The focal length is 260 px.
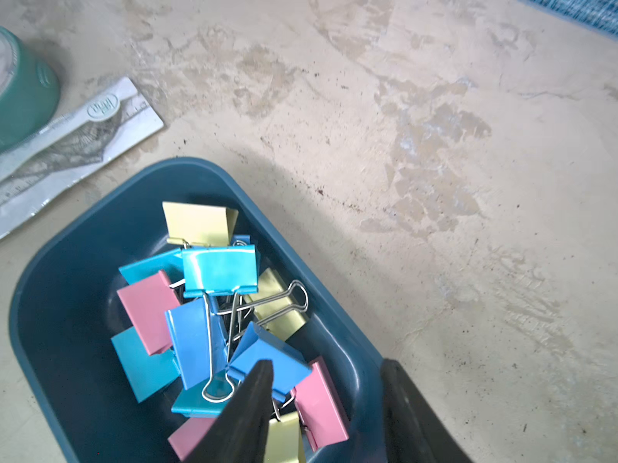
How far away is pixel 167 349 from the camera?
0.20 m

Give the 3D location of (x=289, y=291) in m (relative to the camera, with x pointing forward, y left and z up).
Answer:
(0.208, 0.015, -0.044)

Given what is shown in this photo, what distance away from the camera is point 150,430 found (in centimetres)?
19.8

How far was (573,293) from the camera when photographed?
0.21 m

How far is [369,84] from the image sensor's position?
28.5cm

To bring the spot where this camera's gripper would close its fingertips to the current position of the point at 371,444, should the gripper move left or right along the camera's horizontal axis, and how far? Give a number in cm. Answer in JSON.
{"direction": "right", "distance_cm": 3.6}

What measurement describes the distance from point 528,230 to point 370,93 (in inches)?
8.10

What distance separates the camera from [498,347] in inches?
8.20

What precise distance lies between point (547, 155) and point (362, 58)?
0.722 ft

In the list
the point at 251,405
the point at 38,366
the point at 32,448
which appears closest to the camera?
the point at 251,405

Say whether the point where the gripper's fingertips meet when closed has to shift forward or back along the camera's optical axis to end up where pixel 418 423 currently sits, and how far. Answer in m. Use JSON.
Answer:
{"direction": "back", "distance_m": 0.032}

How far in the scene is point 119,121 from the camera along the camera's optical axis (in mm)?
287

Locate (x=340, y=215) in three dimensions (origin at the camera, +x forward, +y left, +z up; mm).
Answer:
(249, -31, 14)

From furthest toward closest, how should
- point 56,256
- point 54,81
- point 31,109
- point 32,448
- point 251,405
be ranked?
point 54,81 > point 31,109 > point 32,448 > point 56,256 > point 251,405

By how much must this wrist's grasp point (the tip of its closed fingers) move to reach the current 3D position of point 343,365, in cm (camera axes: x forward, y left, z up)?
(11.9, -2.2, -5.4)

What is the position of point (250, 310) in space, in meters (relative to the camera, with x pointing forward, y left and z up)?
(0.207, 0.045, -0.057)

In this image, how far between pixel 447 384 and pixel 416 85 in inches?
11.01

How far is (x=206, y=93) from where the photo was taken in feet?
0.98

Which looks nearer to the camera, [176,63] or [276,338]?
[276,338]

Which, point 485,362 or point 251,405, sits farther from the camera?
point 485,362

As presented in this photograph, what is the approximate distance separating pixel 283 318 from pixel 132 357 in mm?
113

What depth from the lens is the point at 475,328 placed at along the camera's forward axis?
21.3 cm

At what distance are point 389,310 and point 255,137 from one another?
20.8 cm

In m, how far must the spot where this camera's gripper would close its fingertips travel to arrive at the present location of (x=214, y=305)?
0.12

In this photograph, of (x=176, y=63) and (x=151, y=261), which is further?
(x=176, y=63)

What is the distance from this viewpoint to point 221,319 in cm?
19.6

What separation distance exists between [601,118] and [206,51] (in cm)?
44.6
